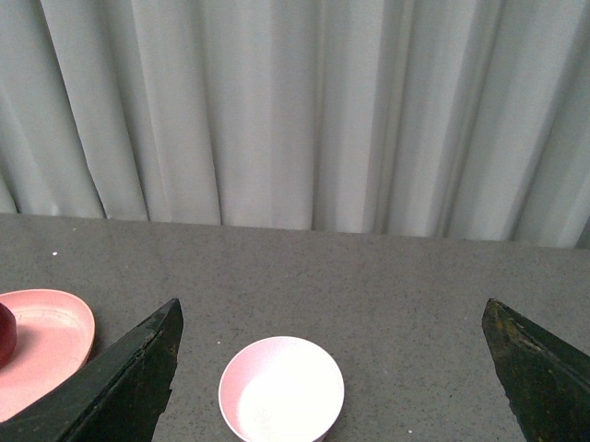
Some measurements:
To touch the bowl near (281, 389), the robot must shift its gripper 0.024 m left, 0.293 m down and 0.186 m forward.
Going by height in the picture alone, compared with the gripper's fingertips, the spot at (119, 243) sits higher.
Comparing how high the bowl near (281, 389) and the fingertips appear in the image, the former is lower.
